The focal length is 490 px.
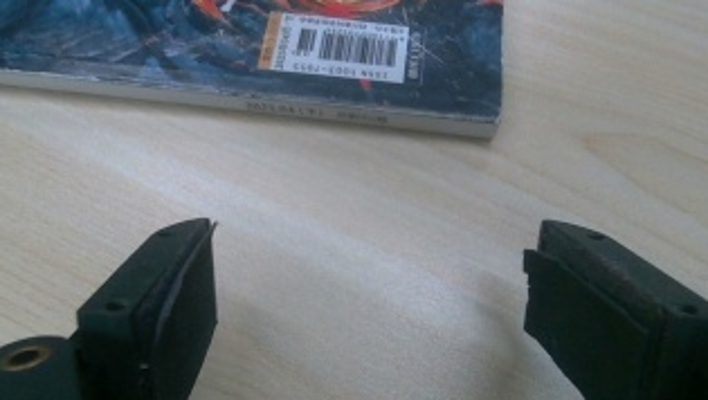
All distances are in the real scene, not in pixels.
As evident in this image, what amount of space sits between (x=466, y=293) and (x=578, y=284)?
0.039 meters

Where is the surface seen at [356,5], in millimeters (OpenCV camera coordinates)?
(0, -55, 141)

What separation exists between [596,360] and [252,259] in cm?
7.6

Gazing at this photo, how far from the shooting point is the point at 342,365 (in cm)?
10.9

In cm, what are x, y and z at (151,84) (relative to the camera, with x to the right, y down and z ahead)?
(-5.4, -3.1, 12.9)

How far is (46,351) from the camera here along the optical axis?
5.8 centimetres

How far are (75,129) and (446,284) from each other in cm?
10.8

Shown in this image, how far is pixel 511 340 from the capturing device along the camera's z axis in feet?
0.369

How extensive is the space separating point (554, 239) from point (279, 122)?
77 mm

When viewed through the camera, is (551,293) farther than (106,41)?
No

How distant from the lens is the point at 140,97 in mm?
134

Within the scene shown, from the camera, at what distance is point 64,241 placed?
0.118m

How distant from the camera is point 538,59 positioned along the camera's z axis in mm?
145

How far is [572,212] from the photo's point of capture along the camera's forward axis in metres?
0.125

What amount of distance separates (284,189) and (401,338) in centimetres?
4.7

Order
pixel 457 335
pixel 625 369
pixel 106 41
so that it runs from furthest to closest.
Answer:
pixel 106 41
pixel 457 335
pixel 625 369

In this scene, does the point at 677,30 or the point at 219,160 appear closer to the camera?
the point at 219,160

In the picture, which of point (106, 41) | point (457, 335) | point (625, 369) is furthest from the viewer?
point (106, 41)

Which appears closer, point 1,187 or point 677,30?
point 1,187

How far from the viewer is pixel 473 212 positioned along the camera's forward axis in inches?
4.91

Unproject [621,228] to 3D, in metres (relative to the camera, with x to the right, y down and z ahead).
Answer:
(0.066, 0.007, 0.124)

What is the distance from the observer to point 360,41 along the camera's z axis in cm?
13.6

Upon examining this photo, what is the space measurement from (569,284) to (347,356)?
0.051 metres
